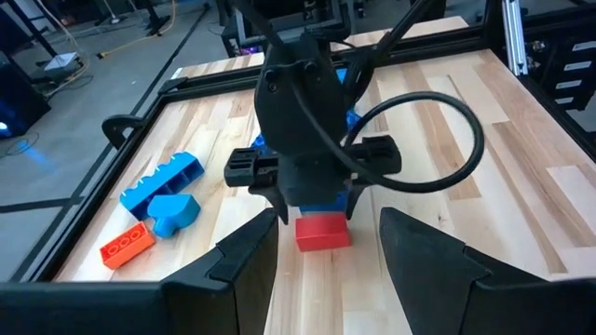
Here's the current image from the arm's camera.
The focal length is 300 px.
In photo terms, if a rope tied to the blue block at (174, 175) is pulled rightwards, does the blue block at (174, 175) move away from the centre or toward the centre?
[A] away from the centre [B] toward the centre
Answer: [B] toward the centre
Suppose the orange block at (127, 246) gets packed so it sits right over the red block at (321, 229). In the photo, does the orange block at (127, 246) move left or right?
[A] right [B] left
Answer: [A] right
Using pixel coordinates with the origin at the top-left corner, does the blue block at (174, 175) have a smaller x value than the red block at (321, 229)?
[A] no [B] yes
Answer: [B] yes
